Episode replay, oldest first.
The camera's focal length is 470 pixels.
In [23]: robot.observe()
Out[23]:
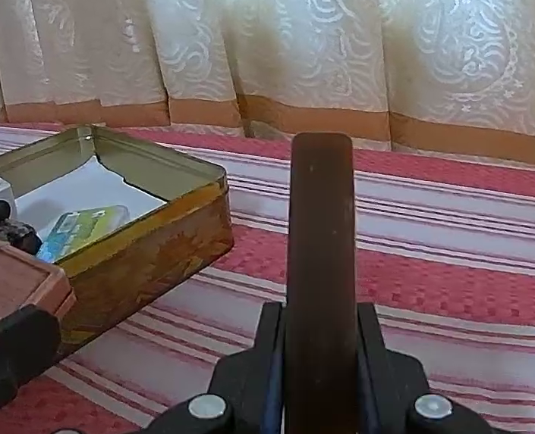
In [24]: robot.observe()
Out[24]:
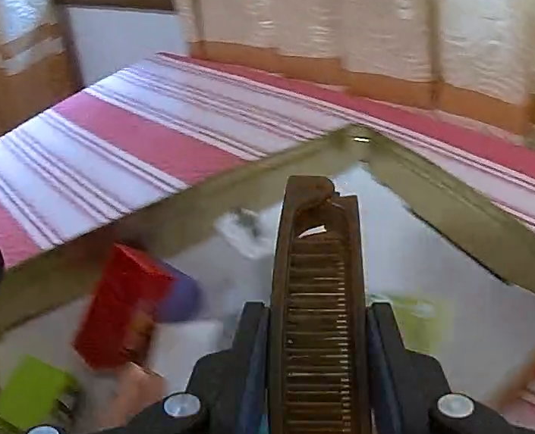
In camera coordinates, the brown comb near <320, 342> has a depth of 108 mm.
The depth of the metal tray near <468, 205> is 255 mm.
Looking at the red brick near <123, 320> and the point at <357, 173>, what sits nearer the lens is the red brick near <123, 320>.
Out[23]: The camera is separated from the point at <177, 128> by 518 mm.
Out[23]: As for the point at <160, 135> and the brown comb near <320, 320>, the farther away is the point at <160, 135>.
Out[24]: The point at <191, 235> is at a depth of 291 mm.
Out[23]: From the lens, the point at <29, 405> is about 193 mm away.
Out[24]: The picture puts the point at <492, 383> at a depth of 200 mm.
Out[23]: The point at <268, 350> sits 99 mm from the camera.
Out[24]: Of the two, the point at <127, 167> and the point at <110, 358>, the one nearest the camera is the point at <110, 358>.
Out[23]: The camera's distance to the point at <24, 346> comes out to 108 mm.
